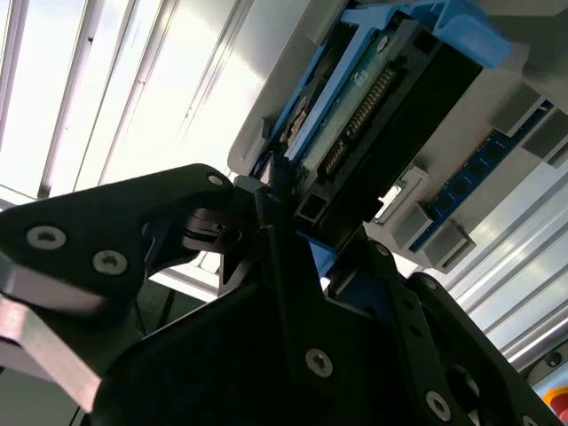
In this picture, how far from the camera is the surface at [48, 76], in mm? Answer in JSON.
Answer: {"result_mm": 238}
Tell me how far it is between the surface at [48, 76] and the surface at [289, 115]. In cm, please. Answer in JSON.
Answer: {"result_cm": 17.4}
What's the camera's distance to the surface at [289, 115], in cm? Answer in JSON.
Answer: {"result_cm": 19.8}
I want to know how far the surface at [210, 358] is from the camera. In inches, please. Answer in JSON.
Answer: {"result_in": 2.5}
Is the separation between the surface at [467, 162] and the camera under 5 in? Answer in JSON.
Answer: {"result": false}
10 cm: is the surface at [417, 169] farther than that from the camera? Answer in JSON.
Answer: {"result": true}
